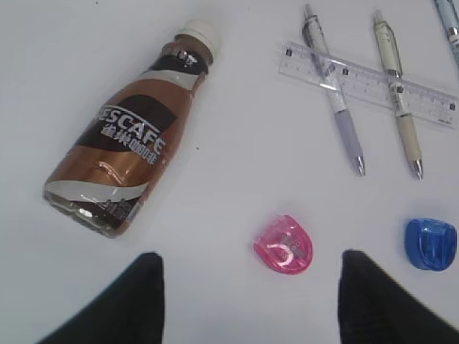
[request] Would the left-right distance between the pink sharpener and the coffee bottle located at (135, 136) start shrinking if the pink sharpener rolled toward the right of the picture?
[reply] no
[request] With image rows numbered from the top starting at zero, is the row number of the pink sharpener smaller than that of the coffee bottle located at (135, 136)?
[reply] no
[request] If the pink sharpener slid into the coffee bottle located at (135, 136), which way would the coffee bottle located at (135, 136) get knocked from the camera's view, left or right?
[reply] left
